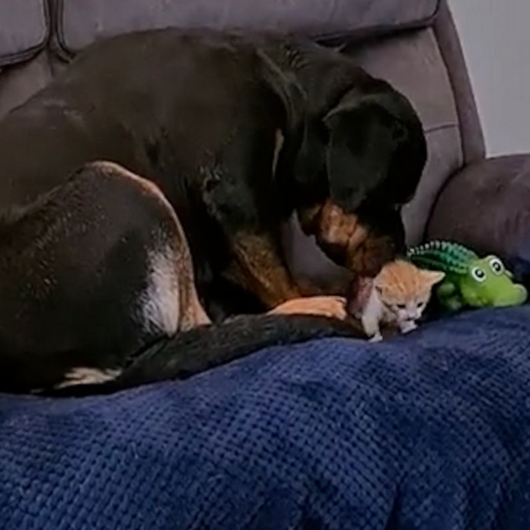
Give the depth of the rottweiler at (210, 187) relative to the camera. In feet, please.
About 9.1 ft from the camera.
Please tell me the depth of pixel (519, 376) as seen from the camera. In feet, please.
Somewhere near 8.1 ft.
Depth of the green alligator toy at (468, 276) from the viewer? In feet, please.
The depth is 9.4 ft.
Estimate how far the rottweiler at (210, 187) lies from the green alligator toy at (468, 276) in the physical scene. In feet, please.
Roughly 1.3 ft.
How much distance separates the camera from pixel (131, 62)? In feet, please.
Its depth is about 8.9 ft.
Work out how far pixel (45, 28) is from the camera's viewpoint. In feet, please.
Roughly 8.5 ft from the viewpoint.
